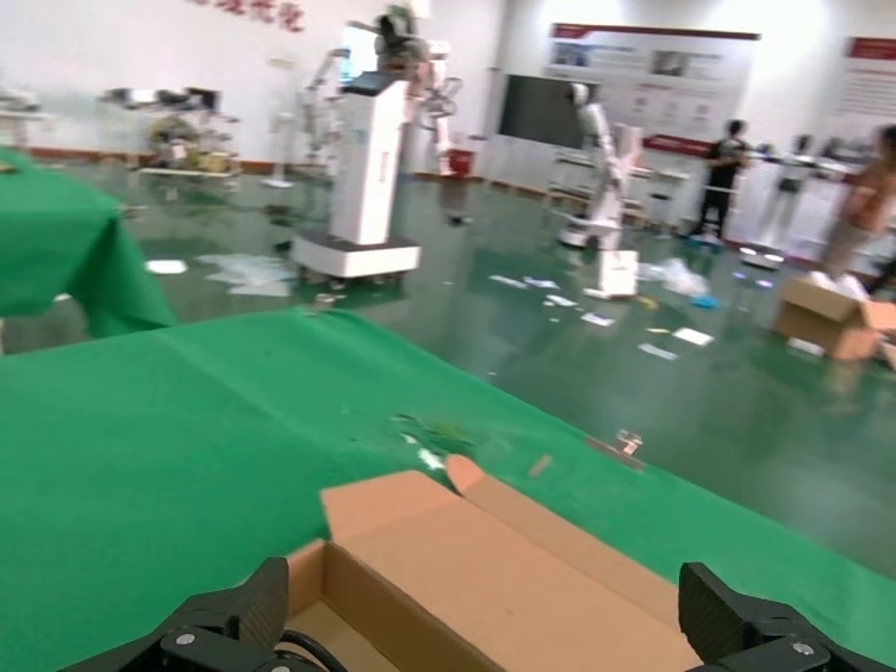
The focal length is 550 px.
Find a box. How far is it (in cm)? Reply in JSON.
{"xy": [819, 315], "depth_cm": 344.4}
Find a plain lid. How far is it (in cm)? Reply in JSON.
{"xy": [521, 605], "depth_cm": 38.2}
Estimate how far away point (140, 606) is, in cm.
36.0
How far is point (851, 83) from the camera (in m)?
4.835
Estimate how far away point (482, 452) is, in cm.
60.5
